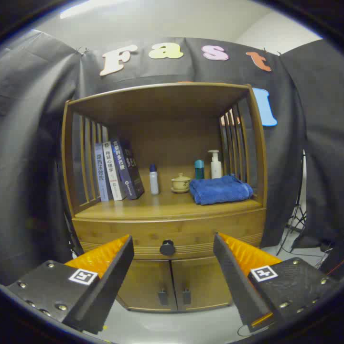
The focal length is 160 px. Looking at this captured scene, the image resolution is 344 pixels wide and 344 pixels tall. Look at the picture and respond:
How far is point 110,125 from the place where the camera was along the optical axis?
0.671 meters

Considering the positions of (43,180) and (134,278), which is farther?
(43,180)

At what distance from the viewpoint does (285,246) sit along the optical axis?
105.4 centimetres

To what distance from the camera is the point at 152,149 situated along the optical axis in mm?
717

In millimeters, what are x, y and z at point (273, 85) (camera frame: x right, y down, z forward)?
(700, -703, 751)

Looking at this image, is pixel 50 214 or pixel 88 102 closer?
pixel 88 102

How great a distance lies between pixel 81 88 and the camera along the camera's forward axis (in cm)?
77.1

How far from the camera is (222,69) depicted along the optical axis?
75.5 centimetres

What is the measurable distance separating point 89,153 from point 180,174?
369 millimetres

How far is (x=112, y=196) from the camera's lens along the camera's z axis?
0.584 meters

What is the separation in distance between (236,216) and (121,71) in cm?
109.6

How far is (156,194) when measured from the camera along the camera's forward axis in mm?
635

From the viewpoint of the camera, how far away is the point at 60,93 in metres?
0.636

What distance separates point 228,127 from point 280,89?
0.715m

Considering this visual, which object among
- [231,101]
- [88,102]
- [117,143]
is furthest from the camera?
[117,143]

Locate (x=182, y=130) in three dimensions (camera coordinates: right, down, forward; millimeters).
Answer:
(48, -224, 713)

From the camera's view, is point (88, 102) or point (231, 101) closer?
point (88, 102)

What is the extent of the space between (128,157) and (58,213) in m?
0.516

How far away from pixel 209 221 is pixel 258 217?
147mm

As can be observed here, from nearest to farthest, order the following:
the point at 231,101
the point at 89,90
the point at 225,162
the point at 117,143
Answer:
the point at 231,101, the point at 117,143, the point at 225,162, the point at 89,90

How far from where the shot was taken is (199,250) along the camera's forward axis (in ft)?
1.202

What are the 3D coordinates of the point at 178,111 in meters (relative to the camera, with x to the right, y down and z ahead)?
(0.027, -0.279, 0.593)

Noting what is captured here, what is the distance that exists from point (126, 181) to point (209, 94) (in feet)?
1.467
